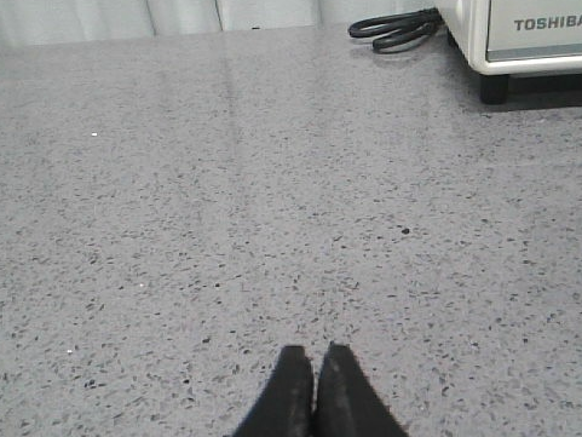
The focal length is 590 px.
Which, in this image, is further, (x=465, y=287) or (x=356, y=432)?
(x=465, y=287)

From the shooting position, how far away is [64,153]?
1.289ft

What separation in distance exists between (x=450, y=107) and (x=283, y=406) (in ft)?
1.103

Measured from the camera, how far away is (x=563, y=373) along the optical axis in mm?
188

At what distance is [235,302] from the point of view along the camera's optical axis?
9.42 inches

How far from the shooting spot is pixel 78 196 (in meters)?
0.337

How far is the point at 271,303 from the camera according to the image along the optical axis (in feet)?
0.774

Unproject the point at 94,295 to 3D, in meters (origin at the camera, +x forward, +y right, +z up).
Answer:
(0.254, -0.082, -0.032)

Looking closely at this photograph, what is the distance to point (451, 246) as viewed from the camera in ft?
0.837

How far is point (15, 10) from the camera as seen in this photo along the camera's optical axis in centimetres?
65.7

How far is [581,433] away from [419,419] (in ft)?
0.149

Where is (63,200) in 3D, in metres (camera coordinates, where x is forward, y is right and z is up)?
(0.334, -0.124, 0.010)

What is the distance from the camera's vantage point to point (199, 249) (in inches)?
10.84

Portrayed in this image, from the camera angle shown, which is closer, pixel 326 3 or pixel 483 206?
pixel 483 206

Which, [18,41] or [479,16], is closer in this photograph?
[479,16]

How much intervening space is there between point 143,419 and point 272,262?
90 mm

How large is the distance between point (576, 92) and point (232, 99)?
23.9 cm

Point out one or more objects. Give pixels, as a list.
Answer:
- dark cord [395, 30]
